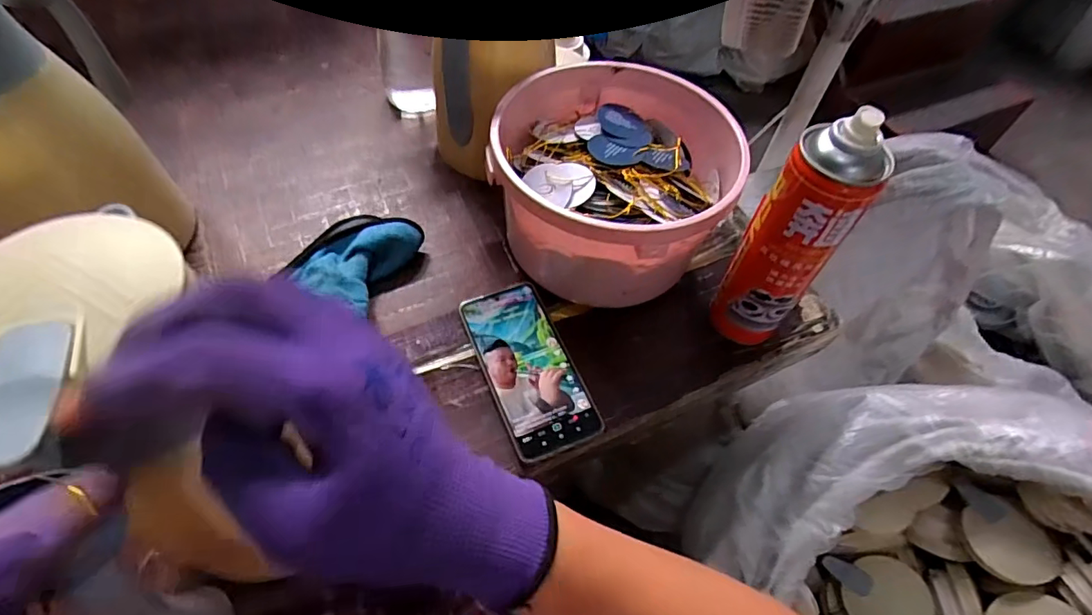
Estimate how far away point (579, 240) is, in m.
0.46
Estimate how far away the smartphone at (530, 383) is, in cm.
47.8
